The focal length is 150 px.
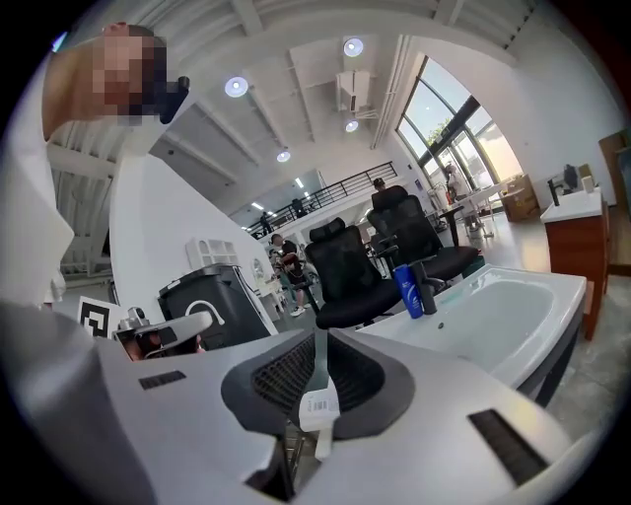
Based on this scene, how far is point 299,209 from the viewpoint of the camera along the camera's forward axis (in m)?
6.181

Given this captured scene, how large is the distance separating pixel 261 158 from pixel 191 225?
5214mm

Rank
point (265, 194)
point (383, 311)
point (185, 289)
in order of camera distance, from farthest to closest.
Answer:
point (265, 194), point (185, 289), point (383, 311)

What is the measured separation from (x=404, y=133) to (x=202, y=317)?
22.603 ft

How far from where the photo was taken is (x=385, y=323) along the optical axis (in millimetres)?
478

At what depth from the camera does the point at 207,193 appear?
18.763ft

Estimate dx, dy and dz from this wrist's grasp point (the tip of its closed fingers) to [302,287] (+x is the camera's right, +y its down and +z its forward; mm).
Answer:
(-96, 138, 749)

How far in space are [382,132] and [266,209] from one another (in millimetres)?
5980

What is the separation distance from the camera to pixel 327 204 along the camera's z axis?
19.226 feet

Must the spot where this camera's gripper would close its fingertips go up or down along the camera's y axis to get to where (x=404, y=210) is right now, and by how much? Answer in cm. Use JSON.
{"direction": "up", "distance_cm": 45.4}

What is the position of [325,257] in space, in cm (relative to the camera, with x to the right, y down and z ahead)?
(5.3, 2.6, 128.8)

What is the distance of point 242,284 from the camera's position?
1.143 meters

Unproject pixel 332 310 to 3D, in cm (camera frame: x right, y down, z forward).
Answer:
(7.4, 31.4, 81.4)

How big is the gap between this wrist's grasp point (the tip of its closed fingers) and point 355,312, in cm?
62.9

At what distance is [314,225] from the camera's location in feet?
20.123

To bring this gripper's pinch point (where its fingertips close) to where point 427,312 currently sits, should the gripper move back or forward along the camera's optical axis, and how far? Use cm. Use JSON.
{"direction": "forward", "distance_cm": 29.9}

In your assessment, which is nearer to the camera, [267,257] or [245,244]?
[245,244]

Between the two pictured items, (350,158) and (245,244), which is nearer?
(245,244)

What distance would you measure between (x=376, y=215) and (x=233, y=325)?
1.433 metres

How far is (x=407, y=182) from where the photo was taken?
5145 millimetres

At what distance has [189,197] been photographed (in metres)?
2.290

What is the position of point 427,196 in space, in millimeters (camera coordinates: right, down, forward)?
(3874, -2098, 4475)

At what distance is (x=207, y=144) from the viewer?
3837 mm

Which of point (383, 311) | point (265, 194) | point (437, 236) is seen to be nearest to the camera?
point (383, 311)

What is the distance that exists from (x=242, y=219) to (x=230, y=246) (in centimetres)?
436.0

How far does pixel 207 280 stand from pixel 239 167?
676.6cm
